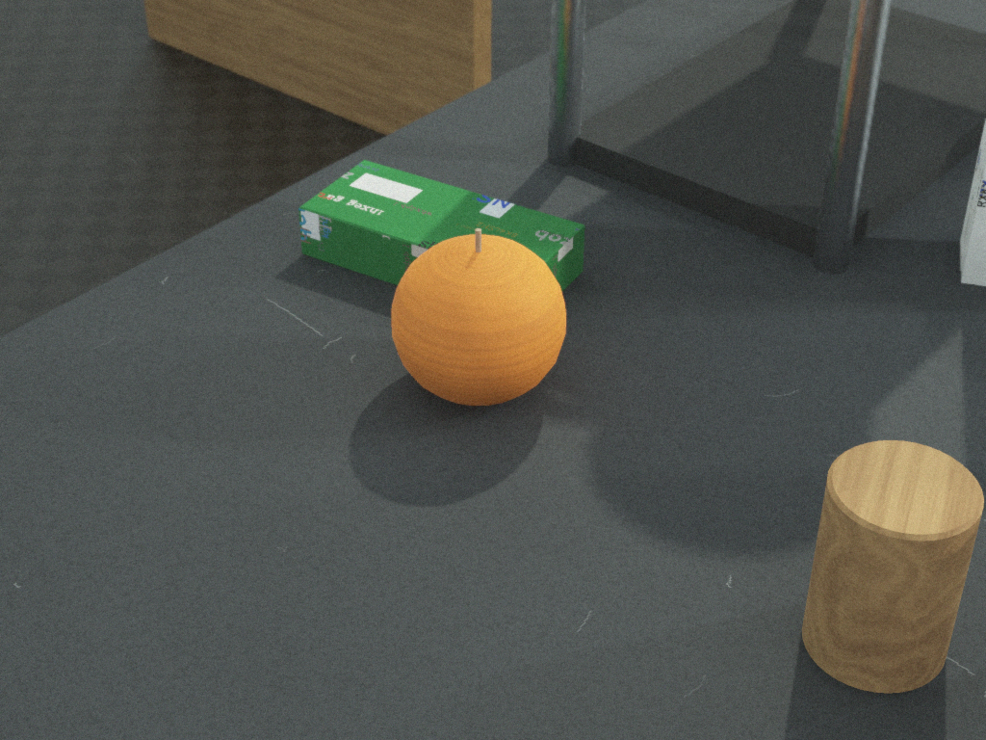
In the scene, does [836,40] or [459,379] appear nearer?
[459,379]

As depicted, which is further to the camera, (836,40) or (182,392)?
(836,40)

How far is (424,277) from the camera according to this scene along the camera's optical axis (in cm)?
64.1

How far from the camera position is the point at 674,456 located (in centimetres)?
64.5

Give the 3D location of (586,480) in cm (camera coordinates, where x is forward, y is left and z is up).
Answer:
(63.3, -3.8, -4.5)

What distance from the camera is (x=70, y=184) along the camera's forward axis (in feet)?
7.818

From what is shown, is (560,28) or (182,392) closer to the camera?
(182,392)

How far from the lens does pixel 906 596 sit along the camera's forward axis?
512 millimetres

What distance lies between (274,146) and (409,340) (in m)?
1.898

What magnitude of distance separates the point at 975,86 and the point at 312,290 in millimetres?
408

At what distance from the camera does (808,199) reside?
784 millimetres

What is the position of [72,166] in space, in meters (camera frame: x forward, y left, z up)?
(2.430, 0.655, 0.317)

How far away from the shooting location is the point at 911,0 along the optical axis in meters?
1.030

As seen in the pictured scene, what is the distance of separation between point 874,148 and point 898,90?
0.076 metres

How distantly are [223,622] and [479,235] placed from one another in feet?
0.615

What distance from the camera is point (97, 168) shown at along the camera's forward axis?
242.5 cm

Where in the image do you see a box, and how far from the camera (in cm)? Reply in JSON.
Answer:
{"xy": [419, 216], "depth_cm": 74.8}

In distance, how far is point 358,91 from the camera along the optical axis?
2503mm
